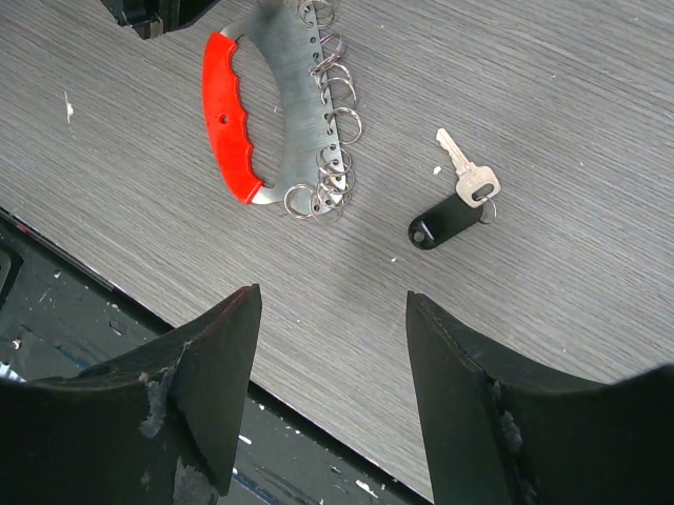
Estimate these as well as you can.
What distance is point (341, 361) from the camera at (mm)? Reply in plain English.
The range from the camera to point (341, 361) is 278 mm.
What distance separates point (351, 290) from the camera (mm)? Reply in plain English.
From where the picture was taken, point (351, 290) is about 273 mm away.
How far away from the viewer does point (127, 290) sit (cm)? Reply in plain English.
The distance from the camera to point (127, 290) is 31 cm.
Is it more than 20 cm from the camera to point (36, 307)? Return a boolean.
true
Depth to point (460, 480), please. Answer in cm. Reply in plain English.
Point (460, 480) sits 9 cm from the camera.
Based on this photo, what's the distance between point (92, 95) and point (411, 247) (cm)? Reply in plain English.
Point (92, 95) and point (411, 247) are 26 cm apart.
